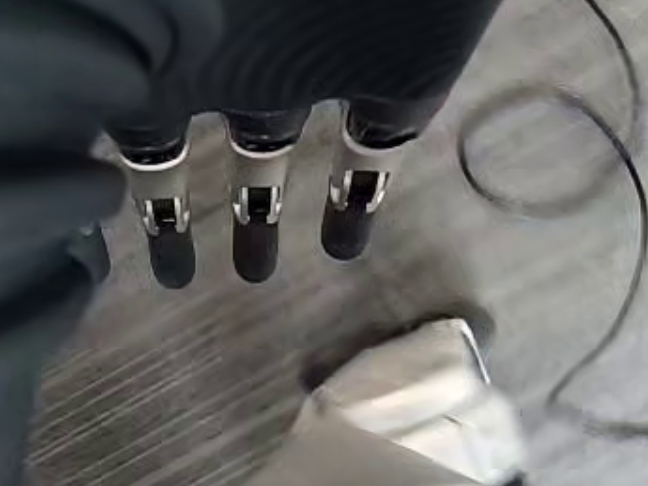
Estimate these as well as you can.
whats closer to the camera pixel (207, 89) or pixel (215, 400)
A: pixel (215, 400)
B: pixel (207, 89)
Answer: B
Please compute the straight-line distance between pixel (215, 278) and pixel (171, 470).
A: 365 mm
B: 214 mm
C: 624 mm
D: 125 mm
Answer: B
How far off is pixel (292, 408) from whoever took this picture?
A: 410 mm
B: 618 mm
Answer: B
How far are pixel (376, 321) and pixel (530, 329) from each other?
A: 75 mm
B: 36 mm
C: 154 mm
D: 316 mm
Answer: C
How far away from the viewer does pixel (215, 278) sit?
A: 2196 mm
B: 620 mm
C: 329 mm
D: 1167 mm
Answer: B
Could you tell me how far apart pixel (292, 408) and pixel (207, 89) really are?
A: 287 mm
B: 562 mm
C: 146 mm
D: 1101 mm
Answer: B
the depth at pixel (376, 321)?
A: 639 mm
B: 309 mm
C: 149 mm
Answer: A
